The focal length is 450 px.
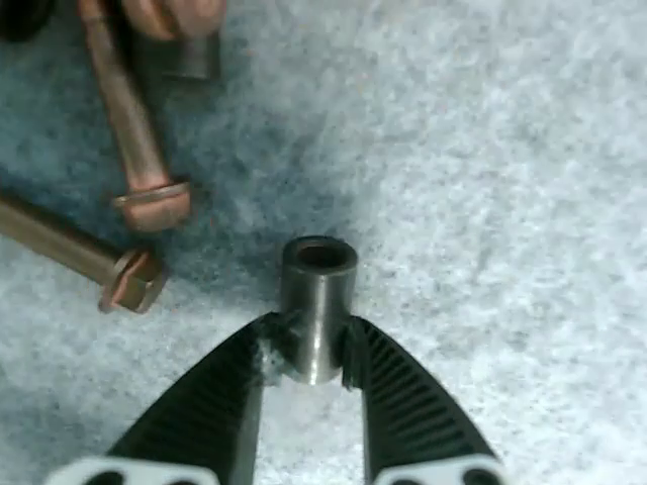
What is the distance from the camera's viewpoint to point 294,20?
103mm

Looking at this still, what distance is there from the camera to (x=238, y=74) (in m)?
0.107

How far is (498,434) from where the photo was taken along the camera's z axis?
0.468ft

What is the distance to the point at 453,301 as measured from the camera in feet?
0.417

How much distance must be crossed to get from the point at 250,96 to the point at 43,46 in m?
0.048

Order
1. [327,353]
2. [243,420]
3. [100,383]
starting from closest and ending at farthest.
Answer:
[243,420]
[327,353]
[100,383]

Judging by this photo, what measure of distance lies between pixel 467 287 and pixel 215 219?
7.0 cm

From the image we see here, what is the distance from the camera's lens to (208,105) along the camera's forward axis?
0.109 m

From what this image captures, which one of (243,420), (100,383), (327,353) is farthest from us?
(100,383)

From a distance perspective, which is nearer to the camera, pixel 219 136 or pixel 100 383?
pixel 219 136

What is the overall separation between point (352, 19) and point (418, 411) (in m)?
0.086

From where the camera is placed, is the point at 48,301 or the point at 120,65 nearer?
the point at 120,65

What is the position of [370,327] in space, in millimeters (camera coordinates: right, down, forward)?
(9, 21, 115)

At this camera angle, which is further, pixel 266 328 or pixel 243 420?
pixel 266 328

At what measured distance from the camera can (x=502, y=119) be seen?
0.365 ft

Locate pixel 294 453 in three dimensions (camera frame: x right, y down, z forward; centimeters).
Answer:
(-1.3, 6.6, 14.4)

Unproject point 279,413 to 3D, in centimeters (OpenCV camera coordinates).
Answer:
(-1.7, 5.2, 13.8)

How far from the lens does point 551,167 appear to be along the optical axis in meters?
0.115

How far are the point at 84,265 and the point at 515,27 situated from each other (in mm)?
115

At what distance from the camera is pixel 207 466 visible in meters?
0.078

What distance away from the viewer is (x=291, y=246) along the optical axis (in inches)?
4.22

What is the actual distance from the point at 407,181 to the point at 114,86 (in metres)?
0.070

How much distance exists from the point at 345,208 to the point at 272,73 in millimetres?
37
